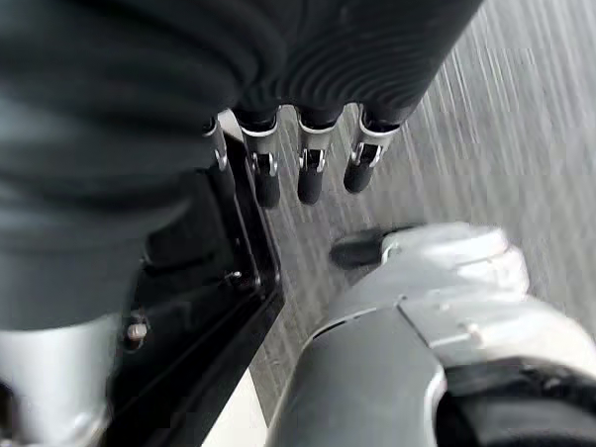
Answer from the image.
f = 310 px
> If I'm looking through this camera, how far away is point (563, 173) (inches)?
The camera is 24.1 inches from point (563, 173).
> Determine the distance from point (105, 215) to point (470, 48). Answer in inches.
My estimate is 28.2 inches.
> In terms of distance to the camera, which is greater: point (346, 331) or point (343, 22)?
Point (346, 331) is the farther one.
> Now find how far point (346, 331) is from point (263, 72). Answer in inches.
I get 3.4 inches.
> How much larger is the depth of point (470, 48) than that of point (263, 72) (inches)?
Point (470, 48) is 20.8 inches farther back.
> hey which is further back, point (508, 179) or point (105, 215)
Point (508, 179), I'd say.
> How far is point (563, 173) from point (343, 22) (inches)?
28.7 inches
